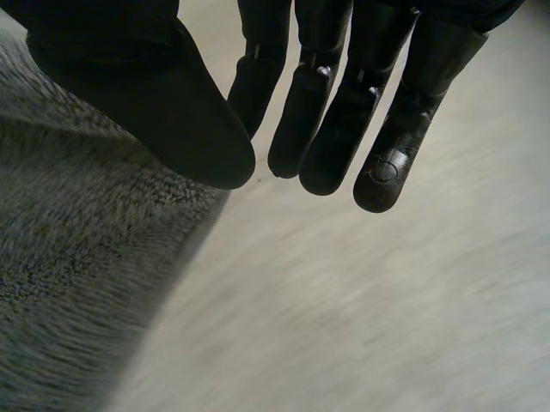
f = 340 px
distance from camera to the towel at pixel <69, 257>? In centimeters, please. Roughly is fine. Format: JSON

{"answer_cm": 53}

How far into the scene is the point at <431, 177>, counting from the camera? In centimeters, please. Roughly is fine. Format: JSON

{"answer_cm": 72}

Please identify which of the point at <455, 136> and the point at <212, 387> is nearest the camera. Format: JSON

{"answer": "point at <212, 387>"}

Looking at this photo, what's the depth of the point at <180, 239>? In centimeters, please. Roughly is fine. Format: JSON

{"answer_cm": 57}

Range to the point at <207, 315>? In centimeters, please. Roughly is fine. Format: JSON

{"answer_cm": 53}

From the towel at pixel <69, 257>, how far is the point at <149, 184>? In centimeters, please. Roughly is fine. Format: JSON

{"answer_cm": 17}

